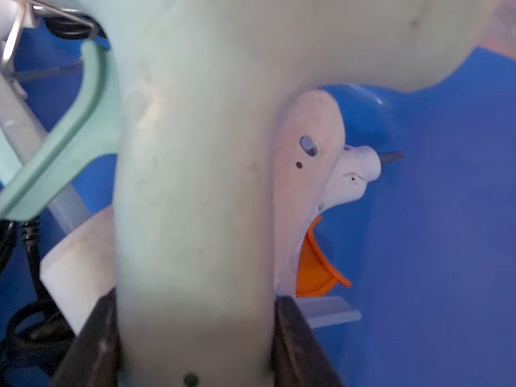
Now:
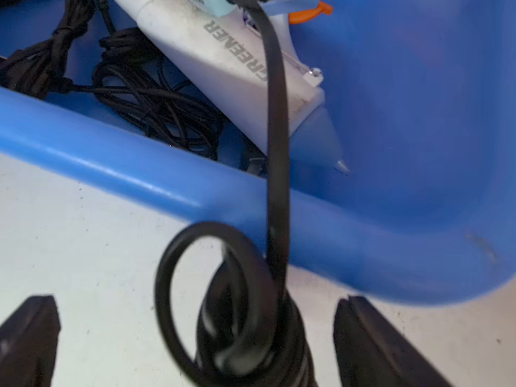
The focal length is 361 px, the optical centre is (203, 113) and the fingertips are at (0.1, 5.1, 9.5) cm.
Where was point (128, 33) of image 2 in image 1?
[57, 318]
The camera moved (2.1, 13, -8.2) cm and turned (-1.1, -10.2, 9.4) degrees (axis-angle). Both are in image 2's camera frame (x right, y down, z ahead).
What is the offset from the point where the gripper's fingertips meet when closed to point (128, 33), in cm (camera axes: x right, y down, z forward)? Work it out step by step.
In image 1: (57, 318)
Lens distortion: small
With the camera's turn undone = (57, 318) rotated by (1.1, 10.2, -9.4) degrees = (160, 315)
Shift in y = 315 - 33 = 282 px
Pixels from centre = 315 - 113 = 202 px
Depth = (focal length * move down - pixels from centre * move ahead) / shift = (361 * 13 - 202 * (-8.2)) / 282 = (4693 - (-1656.4)) / 282 = 6349.4 / 282 = 22.5 cm
Right of the camera: about -4.7 cm
Down from the camera: about -4.6 cm
Offset = (right, down, depth) - fingertips = (-4.7, -4.6, 22.5) - (0.1, 5.1, 9.5) = (-4.8, -9.7, 13.0) cm
Between the fingers? no
